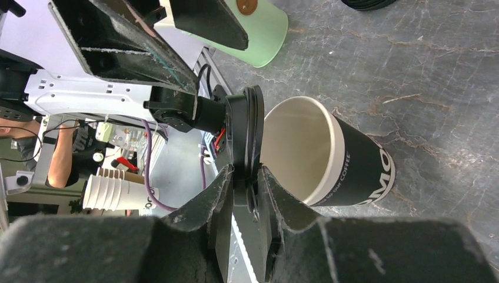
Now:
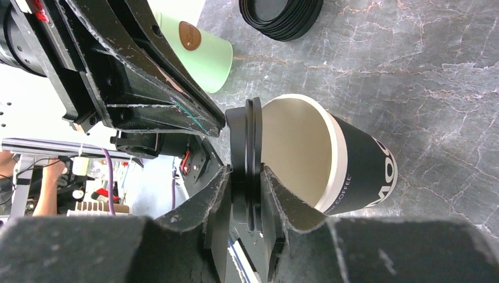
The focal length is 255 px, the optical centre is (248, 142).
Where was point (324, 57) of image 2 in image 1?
[420, 31]
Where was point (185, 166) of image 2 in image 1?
[218, 144]
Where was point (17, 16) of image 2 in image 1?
out of view
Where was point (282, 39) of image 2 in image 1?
[362, 7]
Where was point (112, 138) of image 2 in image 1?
[145, 103]
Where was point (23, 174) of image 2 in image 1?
[49, 133]
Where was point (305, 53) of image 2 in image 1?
[391, 26]
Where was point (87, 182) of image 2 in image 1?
[107, 149]
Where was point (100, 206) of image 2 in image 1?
[121, 174]
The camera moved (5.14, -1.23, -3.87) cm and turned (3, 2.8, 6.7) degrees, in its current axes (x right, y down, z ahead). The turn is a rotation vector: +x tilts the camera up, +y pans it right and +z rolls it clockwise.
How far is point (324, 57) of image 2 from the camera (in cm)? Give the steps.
In image 1: (420, 31)
Lens distortion: small
With the camera's turn undone = (420, 31) rotated by (-3, -2.8, -6.7) degrees = (386, 32)
Disparity in x = 386 - 324 = 62 px
Pixels from centre = 386 - 248 = 138 px
Depth = (focal length × move right - pixels from centre × move ahead) / disparity = (255 × 5.14 - 138 × (-3.87)) / 62 = (1310.7 - (-534.06)) / 62 = 1844.76 / 62 = 29.8 cm
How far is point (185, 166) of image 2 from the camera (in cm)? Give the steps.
In image 1: (218, 144)
Lens distortion: small
With the camera's turn undone = (218, 144) rotated by (-3, -2.8, -6.7) degrees = (206, 162)
Disparity in x = 206 - 185 = 21 px
Pixels from centre = 206 - 248 = -42 px
Depth = (focal length × move right - pixels from centre × move ahead) / disparity = (255 × 5.14 - (-42) × (-3.87)) / 21 = (1310.7 - 162.54) / 21 = 1148.16 / 21 = 54.7 cm
